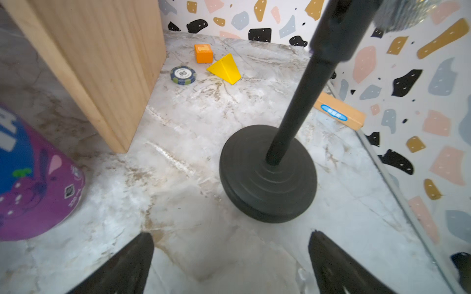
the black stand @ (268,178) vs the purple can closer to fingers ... the black stand
